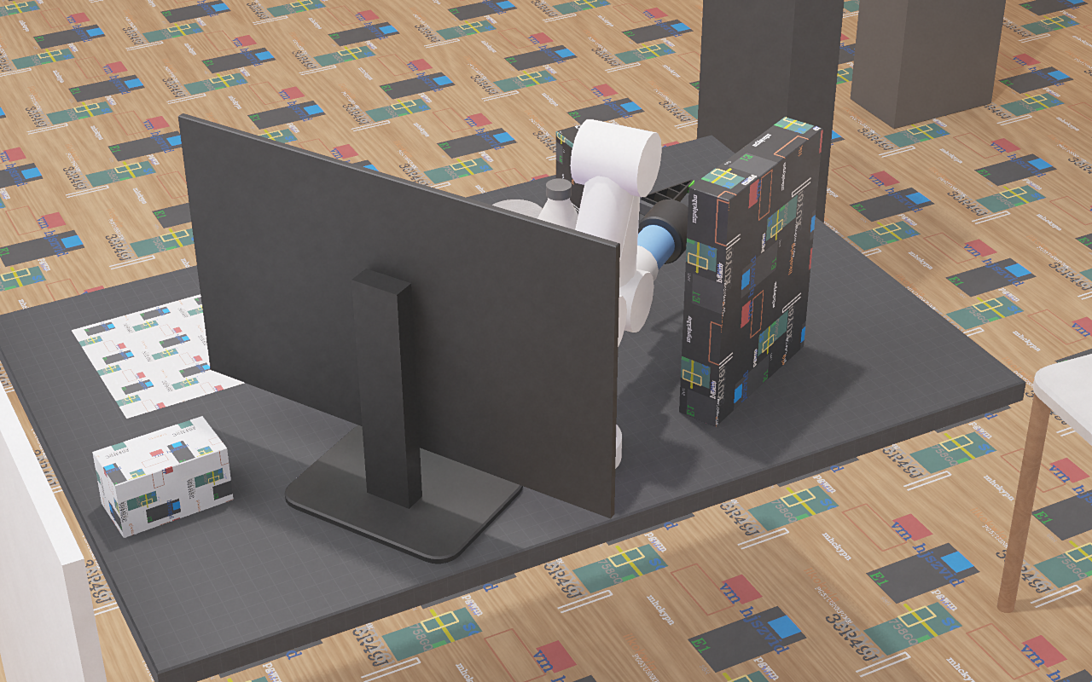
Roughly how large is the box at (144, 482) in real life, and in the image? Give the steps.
Actual size ≈ 14.0 cm
Edges: (100, 497), (227, 455)
Size in pixels = √((227 - 100)² + (497 - 455)²) = 134 px
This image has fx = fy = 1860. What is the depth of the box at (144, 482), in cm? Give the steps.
Depth = focal length × actual size / size in pixels = 1860 × 14.0 / 134 = 194.3 cm
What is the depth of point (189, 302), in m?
2.337
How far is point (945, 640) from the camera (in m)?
2.975
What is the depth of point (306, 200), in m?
1.868
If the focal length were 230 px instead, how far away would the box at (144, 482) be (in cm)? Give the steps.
Depth = focal length × actual size / size in pixels = 230 × 14.0 / 134 = 24.0 cm
